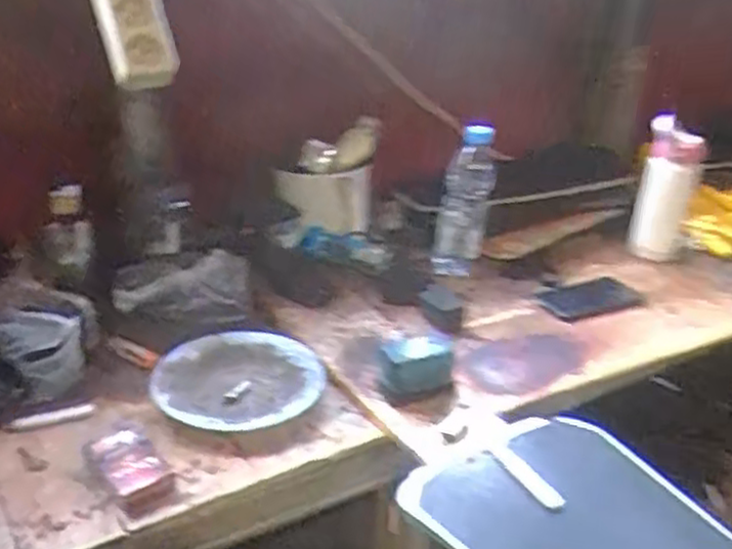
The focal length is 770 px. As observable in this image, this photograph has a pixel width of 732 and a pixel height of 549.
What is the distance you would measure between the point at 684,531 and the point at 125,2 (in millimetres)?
746

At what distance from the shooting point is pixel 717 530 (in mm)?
699

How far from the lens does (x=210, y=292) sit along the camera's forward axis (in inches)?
38.57

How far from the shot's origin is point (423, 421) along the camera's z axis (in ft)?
2.804

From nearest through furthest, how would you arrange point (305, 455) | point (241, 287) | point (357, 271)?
point (305, 455), point (241, 287), point (357, 271)

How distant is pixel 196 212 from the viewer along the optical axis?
110.1cm

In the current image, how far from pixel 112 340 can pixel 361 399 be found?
0.329 m

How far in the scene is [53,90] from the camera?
1.009 meters

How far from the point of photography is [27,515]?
72.5cm

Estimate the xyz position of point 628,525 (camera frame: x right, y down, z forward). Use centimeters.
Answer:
(24.1, 23.1, 70.7)

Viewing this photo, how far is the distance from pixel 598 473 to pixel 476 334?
318 mm

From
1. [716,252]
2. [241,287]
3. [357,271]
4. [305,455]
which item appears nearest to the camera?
[305,455]

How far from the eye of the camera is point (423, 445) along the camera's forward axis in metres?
0.826

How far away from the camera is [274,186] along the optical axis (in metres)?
1.223

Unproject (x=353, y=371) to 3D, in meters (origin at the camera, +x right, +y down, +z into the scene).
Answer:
(-0.015, 0.116, 0.919)

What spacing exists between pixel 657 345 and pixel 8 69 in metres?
0.929

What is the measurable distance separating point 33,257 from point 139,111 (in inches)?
9.47

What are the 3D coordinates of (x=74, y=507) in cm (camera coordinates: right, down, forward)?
(-28.0, 22.4, 73.9)

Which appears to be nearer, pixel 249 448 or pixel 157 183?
pixel 249 448

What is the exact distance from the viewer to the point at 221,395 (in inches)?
34.92

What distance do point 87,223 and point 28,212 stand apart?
77 mm

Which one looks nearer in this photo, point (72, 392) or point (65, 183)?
point (72, 392)

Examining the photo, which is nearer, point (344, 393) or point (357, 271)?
point (344, 393)
